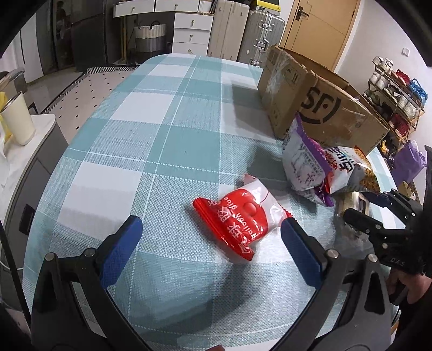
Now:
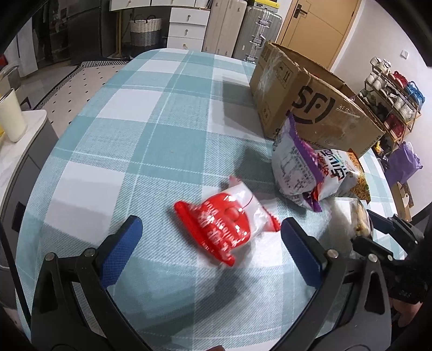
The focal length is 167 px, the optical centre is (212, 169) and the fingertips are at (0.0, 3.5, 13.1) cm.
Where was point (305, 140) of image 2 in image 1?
[314, 139]
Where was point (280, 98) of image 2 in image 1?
[289, 100]
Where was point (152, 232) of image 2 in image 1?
[171, 229]
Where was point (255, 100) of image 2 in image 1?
[263, 102]
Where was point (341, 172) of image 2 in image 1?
[349, 164]
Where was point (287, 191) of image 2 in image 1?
[299, 186]
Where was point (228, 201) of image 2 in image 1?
[246, 197]
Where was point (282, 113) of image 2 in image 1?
[292, 114]
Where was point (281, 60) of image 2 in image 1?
[288, 62]
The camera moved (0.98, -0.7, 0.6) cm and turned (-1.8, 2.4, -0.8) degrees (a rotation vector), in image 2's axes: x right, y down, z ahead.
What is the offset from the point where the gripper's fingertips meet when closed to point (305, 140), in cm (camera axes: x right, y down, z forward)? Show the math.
Same point in image 1: (314, 139)
Lens distortion: too large to triangulate
Depth by eye ≈ 22.6 cm
Right of the camera ≈ 14.5 cm
Down from the camera ≈ -4.5 cm
Offset = (right, down, depth) − fingertips = (14.5, -4.5, 22.6) − (0.0, 3.5, 13.1) = (14.5, -8.0, 9.5) cm
Would closing now pinch that exact spot? no
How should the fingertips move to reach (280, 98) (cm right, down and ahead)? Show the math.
Same point in image 1: (289, 100)
Lens distortion: too large to triangulate
Depth by eye ≈ 19.2 cm
Right of the camera ≈ 9.0 cm
Down from the camera ≈ -9.3 cm
Offset = (right, down, depth) − fingertips = (9.0, -9.3, 19.2) − (0.0, 3.5, 13.1) = (9.0, -12.8, 6.1) cm
Would closing now pinch that exact spot? no
